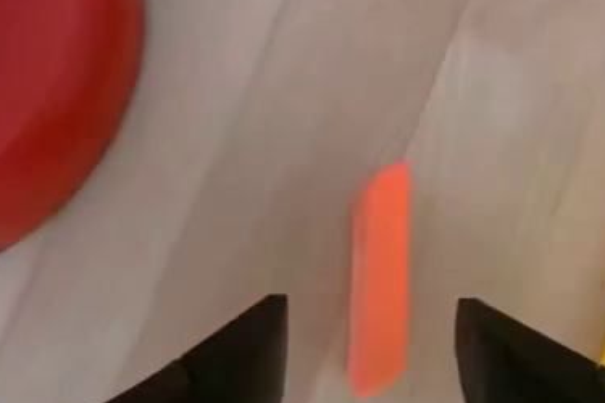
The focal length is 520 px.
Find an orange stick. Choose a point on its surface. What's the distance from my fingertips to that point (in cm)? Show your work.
Where the fingertips would meet: at (369, 319), depth ≈ 11.0 cm
Orange stick: at (379, 278), depth ≈ 13.9 cm
Ahead = object depth - fingertip depth = 13.9 - 11.0 = 2.9 cm
Right of the fingertips ≈ 0.5 cm
Down from the fingertips ≈ -0.6 cm
Total distance = sqrt(ahead^2 + right^2 + down^2) = sqrt(2.9^2 + 0.5^2 + (-0.6)^2) = 3.0 cm
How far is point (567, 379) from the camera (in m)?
0.069
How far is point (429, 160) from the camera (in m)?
0.152
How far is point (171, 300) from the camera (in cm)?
14.2
